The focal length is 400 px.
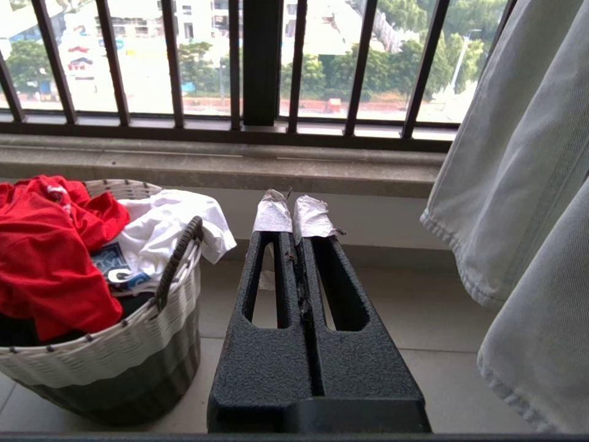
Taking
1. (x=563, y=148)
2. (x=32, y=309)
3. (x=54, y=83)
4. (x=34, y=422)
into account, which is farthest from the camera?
(x=54, y=83)

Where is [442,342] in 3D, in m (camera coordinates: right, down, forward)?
(0.322, 0.268, 0.906)

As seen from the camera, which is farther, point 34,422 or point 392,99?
point 392,99

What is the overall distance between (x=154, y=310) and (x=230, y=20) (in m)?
0.593

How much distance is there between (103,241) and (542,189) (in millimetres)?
516

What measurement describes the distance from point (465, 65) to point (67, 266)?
0.852 metres

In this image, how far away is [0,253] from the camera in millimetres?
457

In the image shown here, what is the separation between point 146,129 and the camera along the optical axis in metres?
0.873

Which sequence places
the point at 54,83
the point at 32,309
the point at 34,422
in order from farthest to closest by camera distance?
the point at 54,83
the point at 34,422
the point at 32,309

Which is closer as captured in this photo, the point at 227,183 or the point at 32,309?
the point at 32,309

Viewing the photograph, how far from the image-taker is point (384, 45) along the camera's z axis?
0.833 m

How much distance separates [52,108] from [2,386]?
61.7cm

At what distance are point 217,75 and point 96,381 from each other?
25.99 inches

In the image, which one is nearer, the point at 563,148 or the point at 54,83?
the point at 563,148

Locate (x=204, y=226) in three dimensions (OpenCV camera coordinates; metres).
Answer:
(-0.136, 0.008, 0.580)

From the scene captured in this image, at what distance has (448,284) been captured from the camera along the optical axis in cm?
103.2

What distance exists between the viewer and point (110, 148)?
89.5 cm

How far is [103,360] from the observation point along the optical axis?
48.8cm

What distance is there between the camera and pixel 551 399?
32.0cm

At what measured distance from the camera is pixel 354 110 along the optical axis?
34.41 inches

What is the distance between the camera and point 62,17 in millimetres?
766

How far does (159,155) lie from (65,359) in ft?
1.816

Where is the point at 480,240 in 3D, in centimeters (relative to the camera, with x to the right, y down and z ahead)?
(19.7, 2.1, 44.4)
